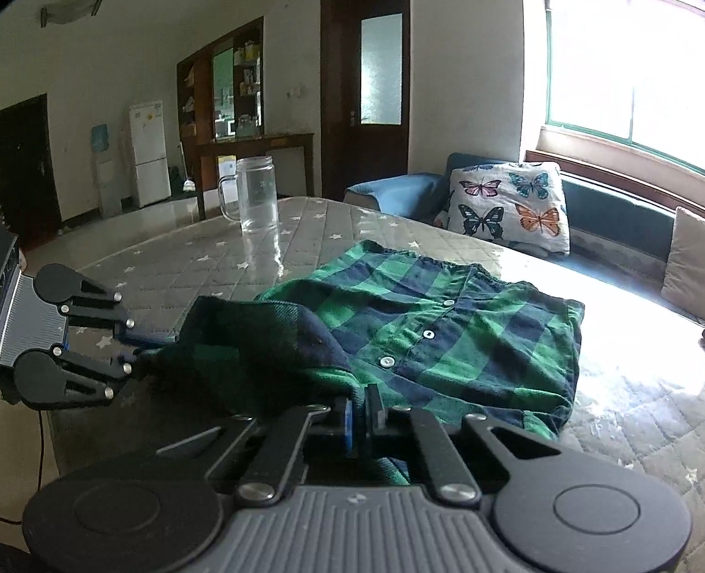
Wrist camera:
- distance from point <451, 308> to the quilted star-print table at <643, 405> (meters): 0.26
- range to point <224, 49> (meters): 3.47
- the quilted star-print table at <643, 405> z-depth (meters): 0.24
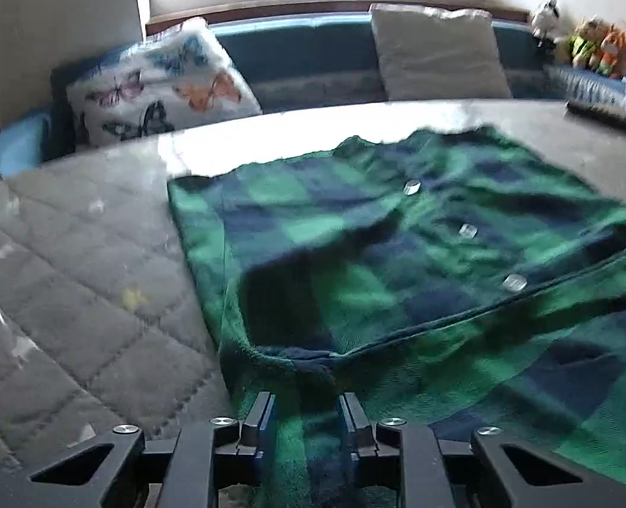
- distance from the green plaid shirt at <423, 259> to point <230, 389> (meters): 0.15
- range to the green plaid shirt at <423, 259> (meters): 0.27
- point <367, 245> z-depth (meters): 0.29
